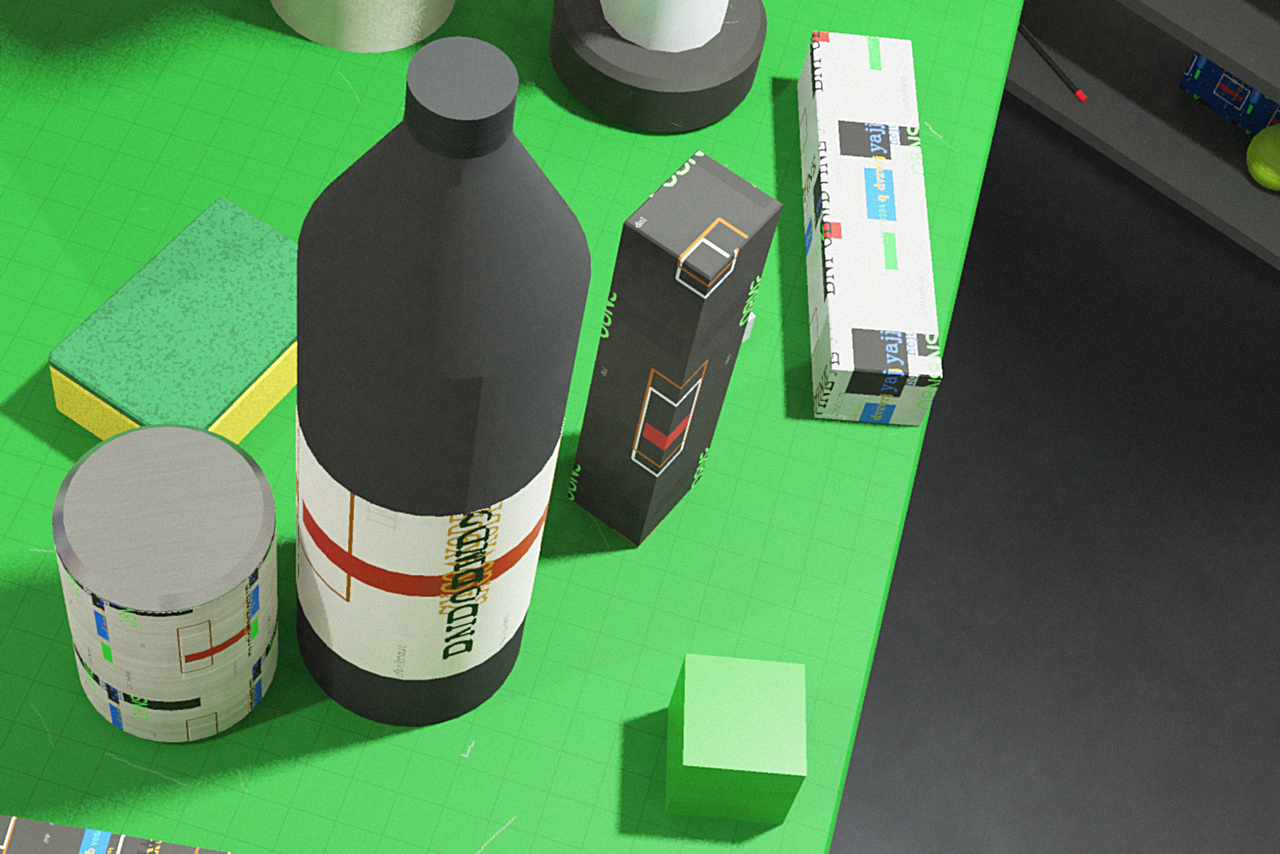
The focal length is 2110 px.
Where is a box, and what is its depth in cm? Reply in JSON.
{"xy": [866, 232], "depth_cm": 91.4}
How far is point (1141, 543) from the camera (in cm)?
191.1
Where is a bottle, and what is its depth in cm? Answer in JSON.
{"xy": [431, 396], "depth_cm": 61.4}
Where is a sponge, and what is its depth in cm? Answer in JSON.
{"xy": [189, 334], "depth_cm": 83.8}
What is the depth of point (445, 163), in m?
0.572
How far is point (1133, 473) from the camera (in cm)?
195.3
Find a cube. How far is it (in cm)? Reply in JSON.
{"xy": [736, 739], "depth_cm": 76.4}
